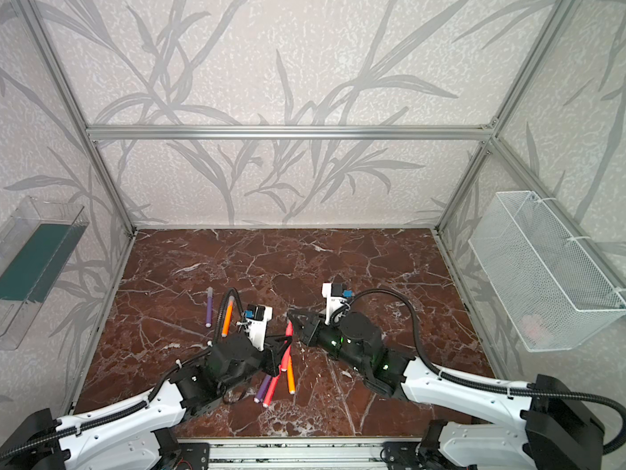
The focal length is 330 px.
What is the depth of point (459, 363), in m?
0.907
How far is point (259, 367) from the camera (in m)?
0.671
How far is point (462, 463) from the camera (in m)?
0.616
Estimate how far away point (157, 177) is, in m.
1.111
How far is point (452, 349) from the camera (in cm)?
93.2
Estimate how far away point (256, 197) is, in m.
1.176
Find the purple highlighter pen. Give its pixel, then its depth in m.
(209, 320), 0.977 m
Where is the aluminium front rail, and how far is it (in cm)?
(231, 461), 76.4 cm
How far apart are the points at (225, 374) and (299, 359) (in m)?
0.365
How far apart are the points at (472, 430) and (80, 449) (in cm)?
63.9
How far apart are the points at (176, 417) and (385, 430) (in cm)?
53.2
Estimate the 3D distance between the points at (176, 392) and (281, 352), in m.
0.252
